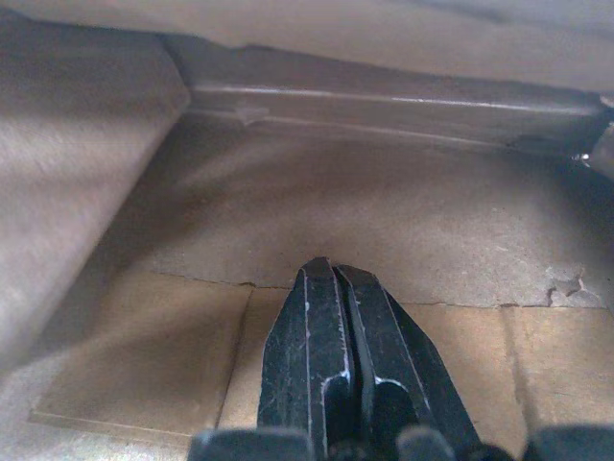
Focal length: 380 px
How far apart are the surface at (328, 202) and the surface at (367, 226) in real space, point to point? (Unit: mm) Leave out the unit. 14
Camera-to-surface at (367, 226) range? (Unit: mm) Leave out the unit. 113
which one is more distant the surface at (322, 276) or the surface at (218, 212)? surface at (218, 212)
